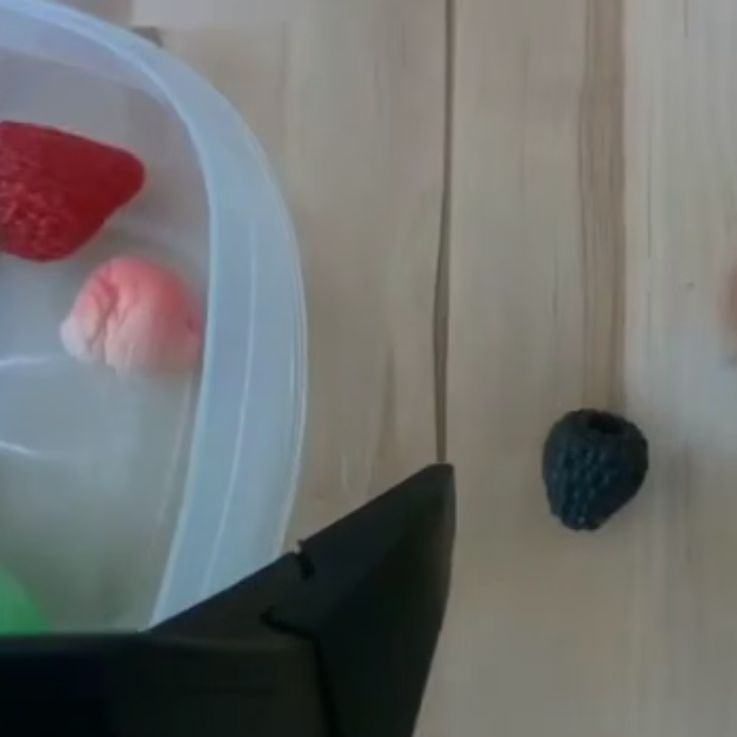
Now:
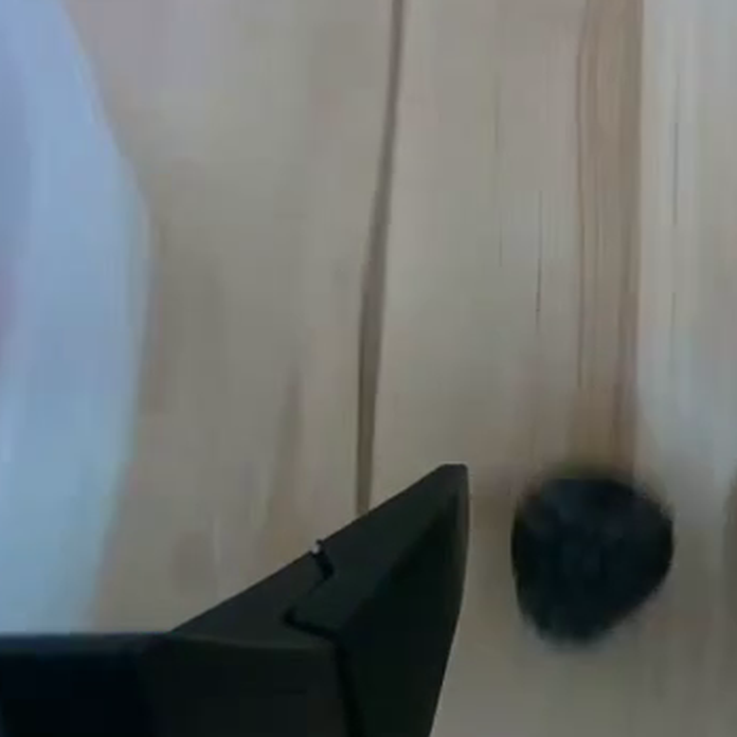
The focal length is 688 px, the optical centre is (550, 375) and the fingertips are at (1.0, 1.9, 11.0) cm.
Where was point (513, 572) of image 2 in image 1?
[543, 480]
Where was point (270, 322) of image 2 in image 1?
[372, 316]
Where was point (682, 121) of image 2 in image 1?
[655, 166]
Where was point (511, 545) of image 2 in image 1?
[542, 462]
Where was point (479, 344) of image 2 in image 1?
[515, 329]
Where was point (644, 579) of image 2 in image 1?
[630, 483]
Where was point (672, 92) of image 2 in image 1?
[647, 144]
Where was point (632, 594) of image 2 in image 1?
[622, 493]
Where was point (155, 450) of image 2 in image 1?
[303, 408]
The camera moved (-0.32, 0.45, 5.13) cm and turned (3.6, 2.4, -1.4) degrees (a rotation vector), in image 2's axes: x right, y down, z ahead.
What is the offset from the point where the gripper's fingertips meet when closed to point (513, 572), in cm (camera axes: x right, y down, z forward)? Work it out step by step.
Match in image 1: (543, 480)
Lens distortion: small
Corrected for the turn = (543, 480) rotated by (-3.6, -2.4, 1.4) degrees = (511, 524)
Disparity in y = 524 - 572 = -48 px
Pixels from centre = 524 - 375 = 149 px
Depth = (focal length · move down - pixels from centre · move ahead) / disparity = (688 · 0.45 - 149 · 5.13) / (-48) = (309.6 - 764.37) / (-48) = -454.77 / (-48) = 9.5 cm
Right of the camera = (x - centre x) · depth / focal length = (513 - 550) · 9.5 / 688 = -0.5 cm
Down from the camera = (y - centre y) · depth / focal length = (572 - 375) · 9.5 / 688 = 2.7 cm
From the fingertips = (right, down, depth) - fingertips = (-0.5, 2.7, 9.5) - (1.0, 1.9, 11.0) = (-1.5, 0.8, -1.5) cm
Between the fingers? yes
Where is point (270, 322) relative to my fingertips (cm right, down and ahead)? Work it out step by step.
Match in image 1: (372, 316)
Lens distortion: small
Corrected for the turn = (372, 316) rotated by (-3.6, -2.4, 1.4) degrees = (343, 354)
Disparity in x = 343 - 270 = 73 px
Pixels from centre = 343 - 550 = -207 px
Depth = (focal length · move right - pixels from centre · move ahead) / disparity = (688 · (-0.32) - (-207) · 5.13) / 73 = (-220.16 - (-1061.91)) / 73 = 841.75 / 73 = 11.5 cm
Right of the camera = (x - centre x) · depth / focal length = (270 - 550) · 11.5 / 688 = -4.7 cm
Down from the camera = (y - centre y) · depth / focal length = (322 - 375) · 11.5 / 688 = -0.9 cm
From the fingertips = (right, down, depth) - fingertips = (-4.7, -0.9, 11.5) - (1.0, 1.9, 11.0) = (-5.7, -2.8, 0.5) cm
Between the fingers? no
